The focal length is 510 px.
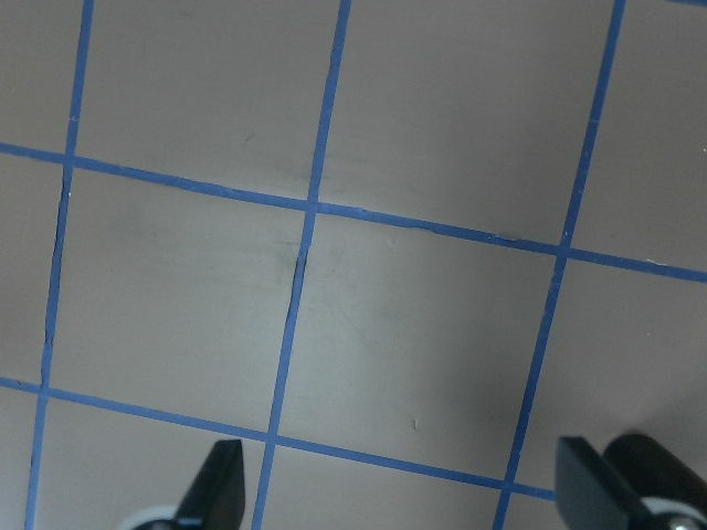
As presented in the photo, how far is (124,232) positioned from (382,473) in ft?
1.155

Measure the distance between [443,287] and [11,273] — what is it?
1.422 feet

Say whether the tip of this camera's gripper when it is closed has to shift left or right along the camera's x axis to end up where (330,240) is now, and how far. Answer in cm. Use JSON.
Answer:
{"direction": "left", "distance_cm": 3.8}

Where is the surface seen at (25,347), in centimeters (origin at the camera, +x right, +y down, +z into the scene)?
(-34.1, 8.6, 52.3)

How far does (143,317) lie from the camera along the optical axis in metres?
0.512

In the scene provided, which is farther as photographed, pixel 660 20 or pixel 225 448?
pixel 660 20

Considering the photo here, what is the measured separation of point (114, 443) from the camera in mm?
529

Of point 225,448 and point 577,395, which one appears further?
point 577,395

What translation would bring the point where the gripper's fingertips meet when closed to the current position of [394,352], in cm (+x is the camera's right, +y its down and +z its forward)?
(2.4, 2.9, 34.0)

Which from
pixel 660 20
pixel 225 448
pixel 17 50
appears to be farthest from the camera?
pixel 17 50

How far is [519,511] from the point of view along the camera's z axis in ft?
1.679

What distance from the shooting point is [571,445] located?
5.42 inches

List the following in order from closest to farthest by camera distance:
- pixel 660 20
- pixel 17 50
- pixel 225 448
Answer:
pixel 225 448 < pixel 660 20 < pixel 17 50

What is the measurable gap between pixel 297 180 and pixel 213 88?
11.6cm

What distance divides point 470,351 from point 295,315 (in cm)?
17.4

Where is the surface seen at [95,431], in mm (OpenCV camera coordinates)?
(-273, 174, 529)

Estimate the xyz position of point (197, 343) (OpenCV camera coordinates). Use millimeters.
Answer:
(-161, 80, 511)

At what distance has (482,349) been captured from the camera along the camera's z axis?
1.624ft

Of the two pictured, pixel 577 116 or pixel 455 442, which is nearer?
pixel 577 116

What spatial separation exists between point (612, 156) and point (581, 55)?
95mm

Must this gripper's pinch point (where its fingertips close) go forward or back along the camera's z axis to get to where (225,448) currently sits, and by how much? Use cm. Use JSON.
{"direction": "back", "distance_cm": 2.1}

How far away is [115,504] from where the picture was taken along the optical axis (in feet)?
1.762

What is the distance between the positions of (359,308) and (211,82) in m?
0.257

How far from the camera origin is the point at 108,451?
1.741ft

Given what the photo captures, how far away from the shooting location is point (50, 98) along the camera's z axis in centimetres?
49.2

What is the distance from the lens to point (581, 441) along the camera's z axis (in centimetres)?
14.1

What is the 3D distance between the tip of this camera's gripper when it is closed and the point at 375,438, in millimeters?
370
